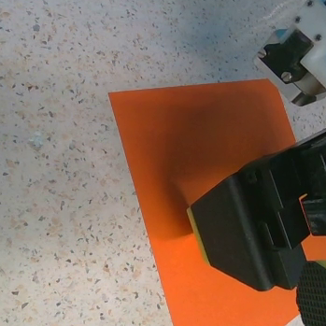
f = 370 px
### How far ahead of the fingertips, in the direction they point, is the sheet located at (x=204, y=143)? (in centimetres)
17.3 cm.

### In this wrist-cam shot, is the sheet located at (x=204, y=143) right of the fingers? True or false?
True.

